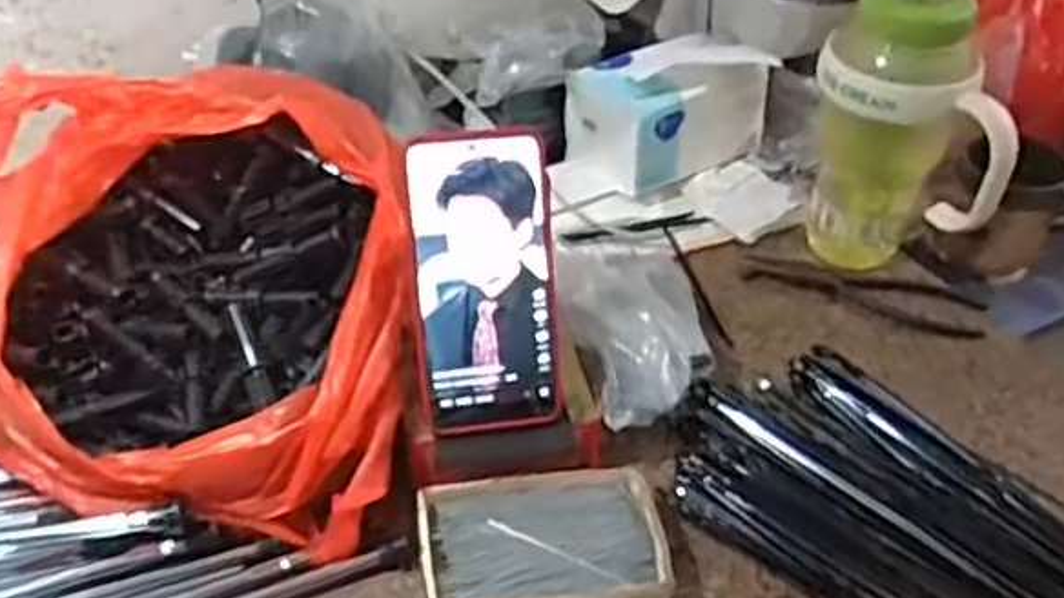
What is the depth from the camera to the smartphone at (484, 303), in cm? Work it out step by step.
Opposite edges: (476, 133), (500, 431)
Actual size parallel to the image plane ≈ 16.4 cm
Size in pixels = √((500 − 476)² + (431 − 133)²) = 299 px
Focal length ≈ 1020 px
Depth = focal length × actual size ÷ size in pixels = 1020 × 16.4 ÷ 299 = 55.9 cm
